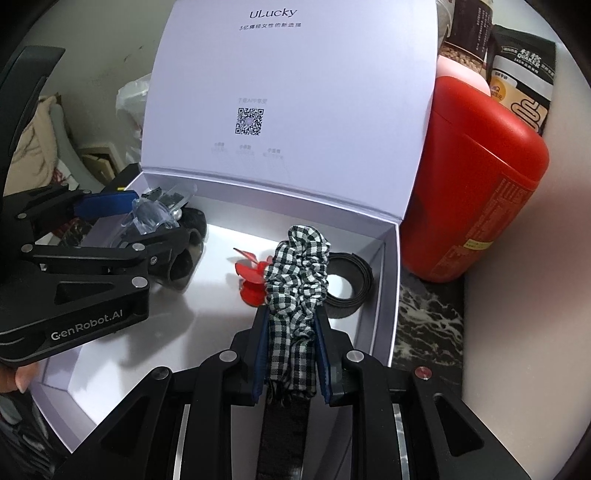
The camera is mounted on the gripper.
The point at (137, 216) lies at roughly 0.127m from the camera.
From the viewpoint of this photo, the point at (181, 131) is 0.145m away.
When the point at (322, 281) and the point at (435, 263) are compared by distance to the camera, the closer is the point at (322, 281).
The distance from the camera to the point at (323, 406) comes out to 0.121m.
